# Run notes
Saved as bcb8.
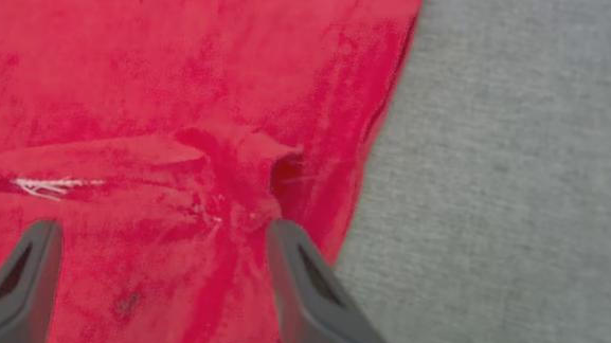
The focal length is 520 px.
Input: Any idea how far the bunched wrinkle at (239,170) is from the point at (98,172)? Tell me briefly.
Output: It's about 0.040 m.
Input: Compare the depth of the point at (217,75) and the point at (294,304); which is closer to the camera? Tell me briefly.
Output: The point at (294,304) is the nearer one.
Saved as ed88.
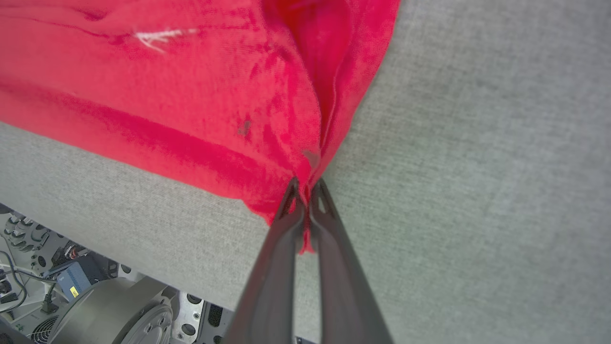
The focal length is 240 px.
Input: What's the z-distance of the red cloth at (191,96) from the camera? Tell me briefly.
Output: It's 0.099 m away.
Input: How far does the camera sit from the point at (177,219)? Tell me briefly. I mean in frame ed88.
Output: Roughly 0.126 m from the viewpoint.
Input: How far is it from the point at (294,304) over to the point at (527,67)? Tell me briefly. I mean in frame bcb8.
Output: I get 0.114 m.
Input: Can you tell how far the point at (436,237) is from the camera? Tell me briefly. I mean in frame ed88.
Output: I'd estimate 0.100 m.
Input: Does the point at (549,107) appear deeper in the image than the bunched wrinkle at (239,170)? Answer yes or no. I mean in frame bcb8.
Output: Yes.
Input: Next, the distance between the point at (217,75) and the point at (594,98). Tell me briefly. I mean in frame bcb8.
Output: Just about 0.104 m.
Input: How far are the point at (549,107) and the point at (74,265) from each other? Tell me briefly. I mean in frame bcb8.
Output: Around 0.138 m, point to point.
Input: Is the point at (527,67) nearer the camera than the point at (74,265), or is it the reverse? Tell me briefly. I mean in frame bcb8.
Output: The point at (74,265), it seems.
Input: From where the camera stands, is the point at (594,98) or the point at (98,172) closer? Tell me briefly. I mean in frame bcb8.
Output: The point at (98,172) is in front.
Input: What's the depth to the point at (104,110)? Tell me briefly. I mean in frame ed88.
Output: Maybe 0.112 m.
